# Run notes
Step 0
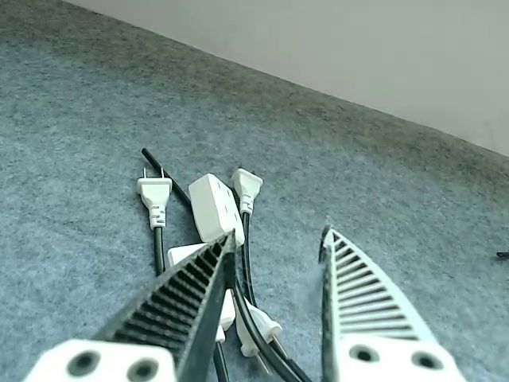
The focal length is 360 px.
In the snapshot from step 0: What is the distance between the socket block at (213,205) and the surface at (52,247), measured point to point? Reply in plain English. A string stretched from the socket block at (213,205) to the surface at (52,247) would measure 9.3 cm.
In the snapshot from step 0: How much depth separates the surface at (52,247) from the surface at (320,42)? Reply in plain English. How much farther the surface at (320,42) is than the surface at (52,247) from the camera: 19.5 cm.
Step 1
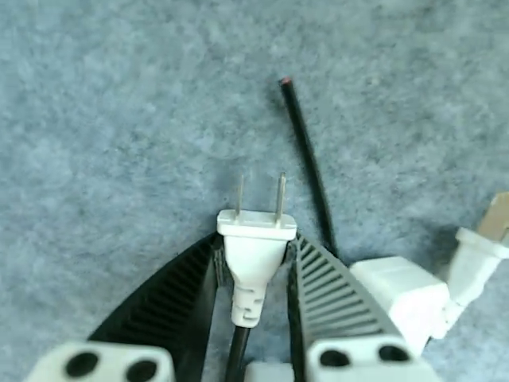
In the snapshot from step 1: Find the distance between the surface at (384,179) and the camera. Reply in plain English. The camera is separated from the surface at (384,179) by 12.0 cm.
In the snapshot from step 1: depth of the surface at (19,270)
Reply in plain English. From where the picture was taken, the surface at (19,270) is about 12.3 cm away.
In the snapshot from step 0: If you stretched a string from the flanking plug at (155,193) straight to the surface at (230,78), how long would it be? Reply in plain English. The 3D distance between the flanking plug at (155,193) and the surface at (230,78) comes to 21.0 cm.
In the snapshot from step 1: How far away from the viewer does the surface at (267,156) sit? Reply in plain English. The camera sees the surface at (267,156) at a depth of 11.5 cm.
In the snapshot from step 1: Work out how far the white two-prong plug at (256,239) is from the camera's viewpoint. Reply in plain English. The range from the camera to the white two-prong plug at (256,239) is 10.8 cm.
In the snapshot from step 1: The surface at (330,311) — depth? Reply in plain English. The picture puts the surface at (330,311) at a depth of 9.0 cm.
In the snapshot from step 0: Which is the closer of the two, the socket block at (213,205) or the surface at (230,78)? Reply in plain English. Depth-wise, of the socket block at (213,205) and the surface at (230,78), the nearer is the socket block at (213,205).
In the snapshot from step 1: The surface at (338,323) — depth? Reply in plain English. The surface at (338,323) is at a depth of 8.5 cm.
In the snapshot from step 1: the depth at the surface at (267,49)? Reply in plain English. The estimated depth of the surface at (267,49) from the camera is 10.5 cm.
